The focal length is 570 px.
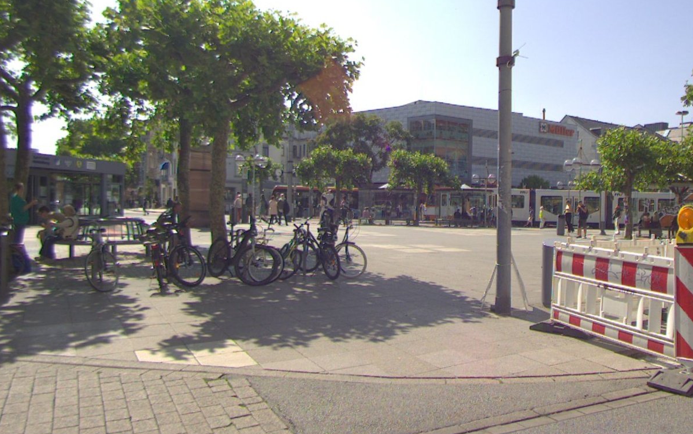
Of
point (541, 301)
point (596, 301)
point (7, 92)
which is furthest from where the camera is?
point (7, 92)

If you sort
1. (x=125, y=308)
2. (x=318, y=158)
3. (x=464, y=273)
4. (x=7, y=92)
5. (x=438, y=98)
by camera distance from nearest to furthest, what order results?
1. (x=125, y=308)
2. (x=464, y=273)
3. (x=7, y=92)
4. (x=318, y=158)
5. (x=438, y=98)

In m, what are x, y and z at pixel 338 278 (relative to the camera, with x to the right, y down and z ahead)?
(-0.12, 1.08, 10.51)

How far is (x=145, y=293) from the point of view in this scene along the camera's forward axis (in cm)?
909

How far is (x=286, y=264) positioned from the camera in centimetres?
1227

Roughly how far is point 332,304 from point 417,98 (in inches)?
2759

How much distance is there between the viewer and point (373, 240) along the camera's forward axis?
1841cm

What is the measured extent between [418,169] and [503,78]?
33065 millimetres

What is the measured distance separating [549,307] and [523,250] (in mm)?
9358

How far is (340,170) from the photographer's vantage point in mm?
43619

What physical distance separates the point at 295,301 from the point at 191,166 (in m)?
18.2

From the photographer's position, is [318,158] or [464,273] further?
[318,158]

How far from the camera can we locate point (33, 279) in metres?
10.4

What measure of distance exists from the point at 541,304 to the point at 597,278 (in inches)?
86.0

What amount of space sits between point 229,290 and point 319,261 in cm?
224

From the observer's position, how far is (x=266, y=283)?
10.1 metres

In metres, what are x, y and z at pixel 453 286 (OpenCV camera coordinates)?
(1.91, 1.19, 9.94)

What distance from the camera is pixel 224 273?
11.2 metres

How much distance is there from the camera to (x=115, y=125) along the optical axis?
17.0 m

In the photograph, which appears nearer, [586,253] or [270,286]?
[586,253]

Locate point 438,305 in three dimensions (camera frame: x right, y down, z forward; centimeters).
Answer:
(135, 124, 821)

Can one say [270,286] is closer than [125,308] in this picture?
No

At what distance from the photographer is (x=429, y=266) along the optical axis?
40.7 feet
